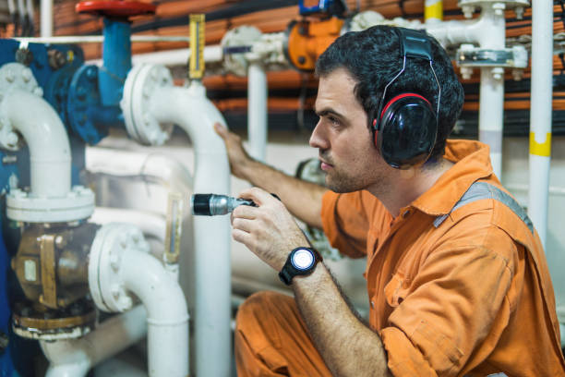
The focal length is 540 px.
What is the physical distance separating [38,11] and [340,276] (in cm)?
196

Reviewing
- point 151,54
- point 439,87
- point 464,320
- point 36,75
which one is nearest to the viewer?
point 464,320

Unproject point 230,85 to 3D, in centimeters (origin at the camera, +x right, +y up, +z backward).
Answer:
(-19, 38, -201)

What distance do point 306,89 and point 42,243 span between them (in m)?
0.94

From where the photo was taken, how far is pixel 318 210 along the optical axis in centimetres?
145

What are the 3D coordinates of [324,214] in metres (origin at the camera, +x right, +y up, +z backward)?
(0.11, -0.07, -1.42)

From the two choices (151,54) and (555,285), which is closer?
(555,285)

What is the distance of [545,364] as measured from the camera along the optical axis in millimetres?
946

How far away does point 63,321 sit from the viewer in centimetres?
125

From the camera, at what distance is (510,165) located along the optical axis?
56.2 inches

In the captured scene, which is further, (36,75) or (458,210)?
(36,75)

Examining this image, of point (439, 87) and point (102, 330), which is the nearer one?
point (439, 87)

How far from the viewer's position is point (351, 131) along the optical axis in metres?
1.02

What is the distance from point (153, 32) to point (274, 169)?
1110 millimetres

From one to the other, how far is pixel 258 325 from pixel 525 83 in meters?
0.88

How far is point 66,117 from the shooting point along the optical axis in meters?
1.38

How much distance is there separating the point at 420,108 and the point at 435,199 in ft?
0.64

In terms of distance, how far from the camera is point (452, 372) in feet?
2.73

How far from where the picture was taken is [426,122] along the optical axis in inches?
35.7

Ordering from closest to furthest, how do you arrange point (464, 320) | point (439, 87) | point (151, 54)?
point (464, 320) → point (439, 87) → point (151, 54)

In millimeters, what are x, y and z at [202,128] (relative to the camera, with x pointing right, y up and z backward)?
(-206, 153, -1398)

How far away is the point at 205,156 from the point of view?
55.9 inches

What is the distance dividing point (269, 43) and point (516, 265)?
96 cm
